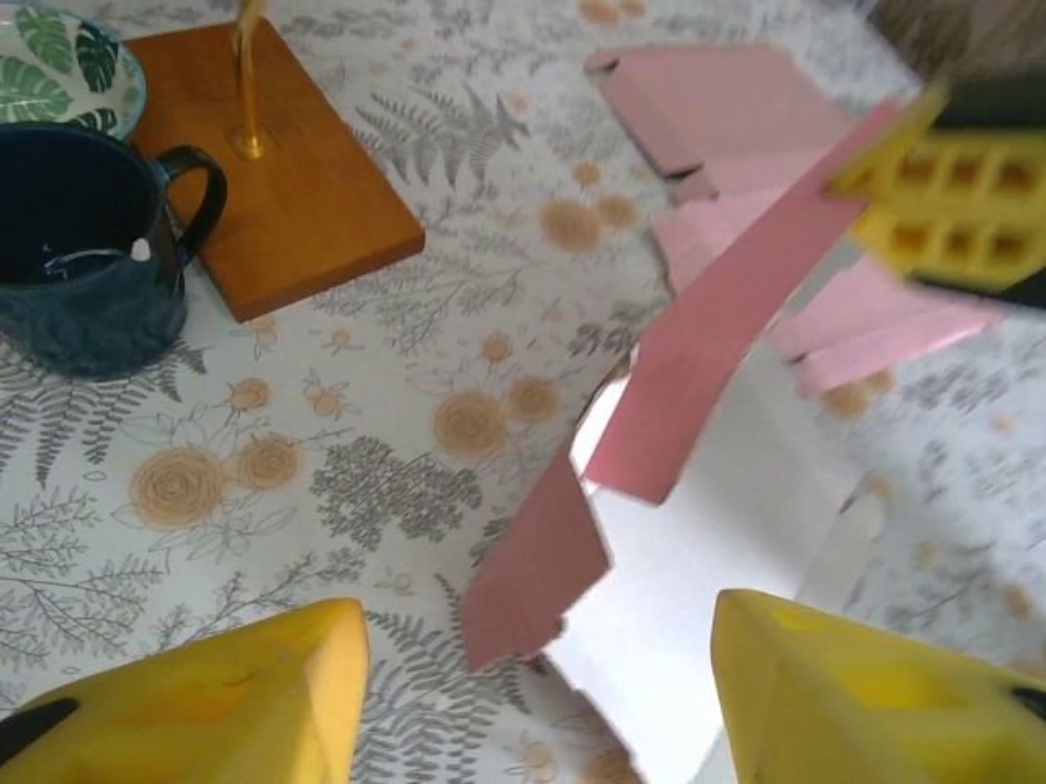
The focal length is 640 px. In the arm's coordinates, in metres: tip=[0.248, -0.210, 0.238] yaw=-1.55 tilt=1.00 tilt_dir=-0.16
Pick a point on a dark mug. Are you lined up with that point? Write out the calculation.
Dark mug: at (71, 253)
Where the gripper would land if lowered vertically: (409, 716)
Error right in the image ≈ -0.189 m
Error up in the image ≈ 0.206 m
Image right, in the arm's axes = (cos(yaw), sin(yaw)) = (cos(-1.55), sin(-1.55)) = (0.021, -1.000)
Image up, in the arm's axes = (-sin(yaw), cos(yaw)) = (1.000, 0.021)
Move = error right × image right + error up × image up = -0.189 × (0.021, -1.000) + 0.206 × (1.000, 0.021) = (0.202, 0.193) m
Goal = tip + move = (0.248, -0.210) + (0.202, 0.193) = (0.450, -0.017) m
Distance to move = √(0.202² + 0.193²) = 0.279 m
Lined up (within 0.02 m)? 0.279 ≥ 0.02, so no
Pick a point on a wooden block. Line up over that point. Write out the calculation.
Wooden block: at (314, 219)
Where the gripper would land if lowered vertically: (409, 716)
Error right in the image ≈ -0.078 m
Error up in the image ≈ 0.259 m
Image right, in the arm's axes = (cos(yaw), sin(yaw)) = (cos(-1.55), sin(-1.55)) = (0.021, -1.000)
Image up, in the arm's axes = (-sin(yaw), cos(yaw)) = (1.000, 0.021)
Move = error right × image right + error up × image up = -0.078 × (0.021, -1.000) + 0.259 × (1.000, 0.021) = (0.257, 0.083) m
Goal = tip + move = (0.248, -0.210) + (0.257, 0.083) = (0.505, -0.127) m
Distance to move = √(0.257² + 0.083²) = 0.270 m
Lined up already (within 0.02 m)? 0.270 ≥ 0.02, so no
